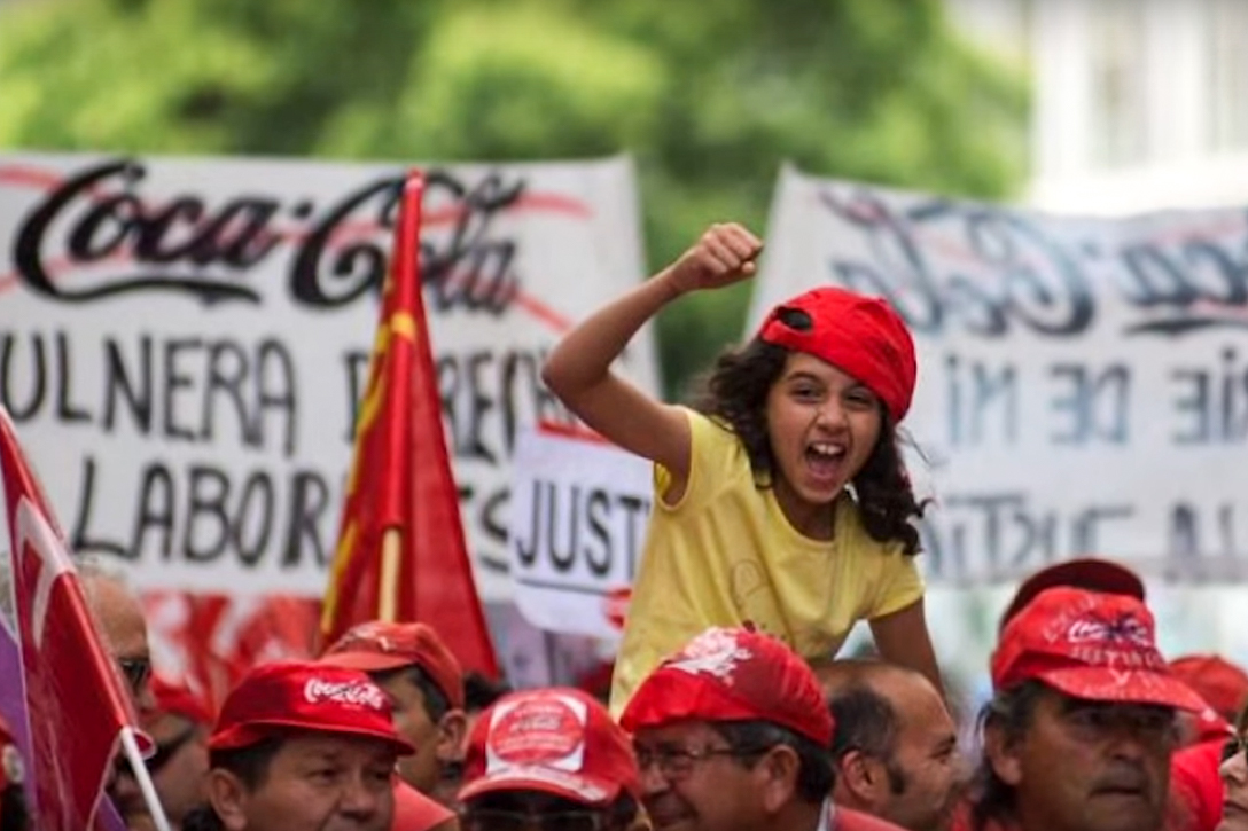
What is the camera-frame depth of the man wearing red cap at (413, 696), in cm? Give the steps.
Opposite edges: (341, 635), (453, 800)
Physical size parallel to the image plane ≈ 36.9 cm
Size in the image = √((453 − 341)² + (800 − 635)²) = 199 px
Focal length ≈ 7590 px
Distance = focal length × physical size / size in the image = 7590 × 36.9 / 199 = 1407.4 cm
